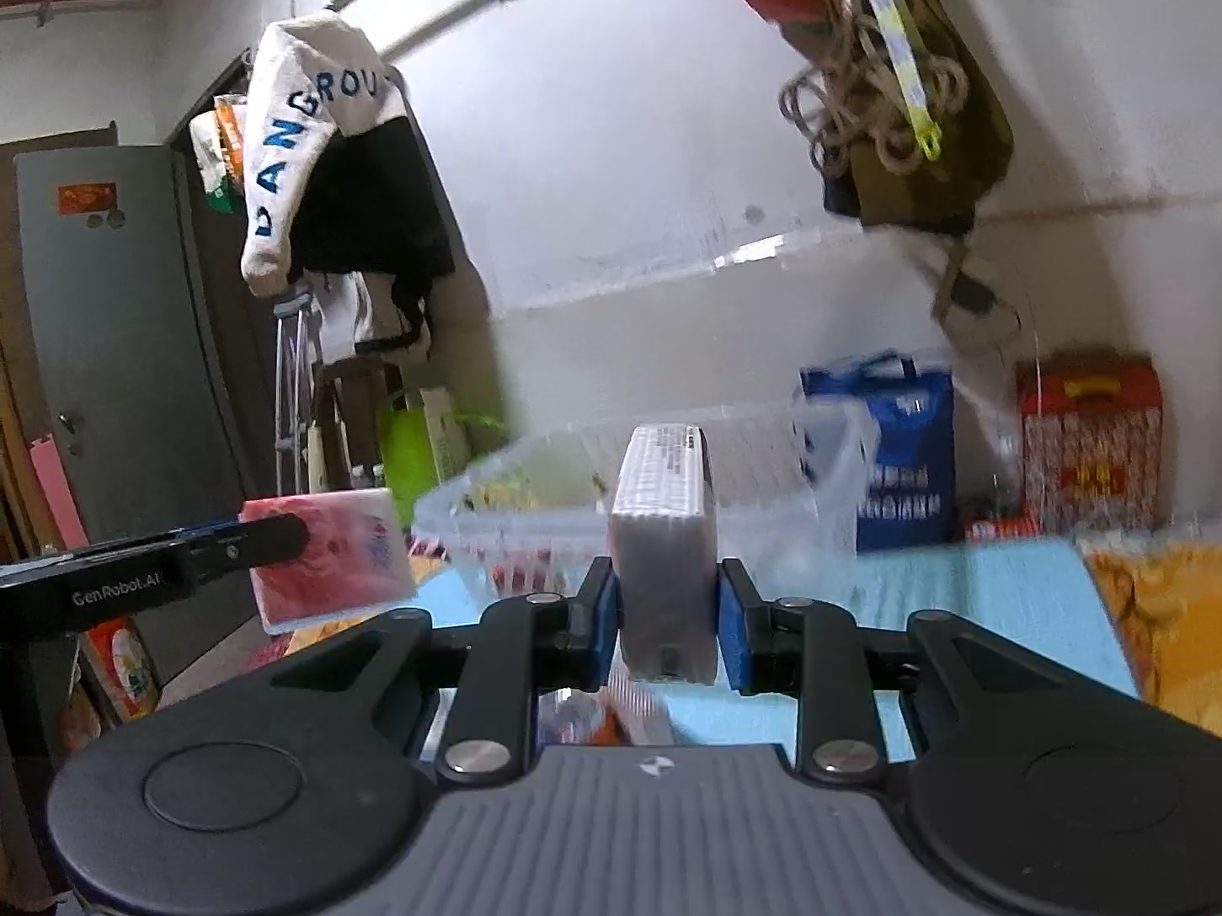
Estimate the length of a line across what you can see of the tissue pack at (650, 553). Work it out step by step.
Real size ≈ 2.0 cm
Endpoints: (611, 553), (717, 553)
Size in pixels = 717 − 611 = 106 px
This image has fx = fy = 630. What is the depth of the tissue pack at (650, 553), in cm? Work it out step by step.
Depth = focal length × real size / size in pixels = 630 × 2.0 / 106 = 11.9 cm
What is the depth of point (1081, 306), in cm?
86.3
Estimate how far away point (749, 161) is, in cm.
103.2
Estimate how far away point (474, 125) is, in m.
1.225
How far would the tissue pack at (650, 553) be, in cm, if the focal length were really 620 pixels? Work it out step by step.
Depth = focal length × real size / size in pixels = 620 × 2.0 / 106 = 11.7 cm
